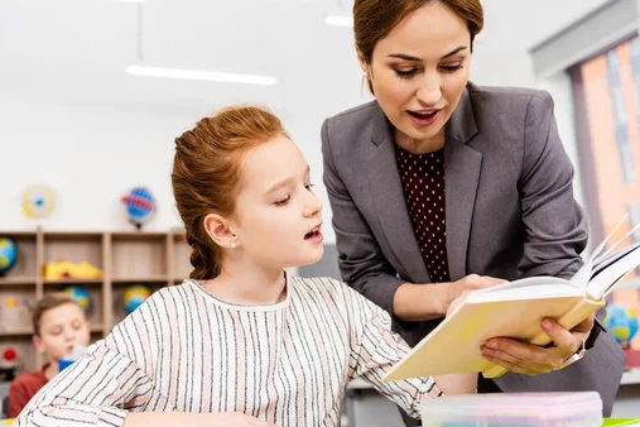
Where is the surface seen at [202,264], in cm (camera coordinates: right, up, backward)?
(-20, -9, -131)

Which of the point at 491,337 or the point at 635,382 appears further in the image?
the point at 635,382

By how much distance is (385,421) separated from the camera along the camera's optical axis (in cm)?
224

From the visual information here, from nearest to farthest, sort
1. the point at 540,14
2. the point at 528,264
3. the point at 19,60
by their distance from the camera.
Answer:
1. the point at 528,264
2. the point at 540,14
3. the point at 19,60

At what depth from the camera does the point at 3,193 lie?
651 cm

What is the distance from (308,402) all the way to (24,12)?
501 centimetres

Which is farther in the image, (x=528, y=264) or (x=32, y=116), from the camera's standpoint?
(x=32, y=116)

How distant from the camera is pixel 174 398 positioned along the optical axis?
1.10m

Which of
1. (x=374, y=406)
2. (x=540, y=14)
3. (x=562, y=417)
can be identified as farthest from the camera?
(x=540, y=14)

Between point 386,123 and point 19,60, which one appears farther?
point 19,60

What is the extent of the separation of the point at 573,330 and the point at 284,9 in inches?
203

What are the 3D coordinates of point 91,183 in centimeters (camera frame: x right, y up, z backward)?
(-204, 26, -684)

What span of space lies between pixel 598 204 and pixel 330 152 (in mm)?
3642

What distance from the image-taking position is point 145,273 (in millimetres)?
6746

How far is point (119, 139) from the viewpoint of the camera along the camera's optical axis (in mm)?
7046

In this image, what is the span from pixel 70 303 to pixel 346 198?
7.75 feet

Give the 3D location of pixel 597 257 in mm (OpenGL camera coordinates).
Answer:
(350, -55, -976)

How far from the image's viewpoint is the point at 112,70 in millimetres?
6391

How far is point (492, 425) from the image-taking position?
0.85 m

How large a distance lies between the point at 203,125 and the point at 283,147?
16 centimetres

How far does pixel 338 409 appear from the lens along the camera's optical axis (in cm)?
123

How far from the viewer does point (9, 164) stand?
6.55 meters

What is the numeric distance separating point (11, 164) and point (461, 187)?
19.5 feet
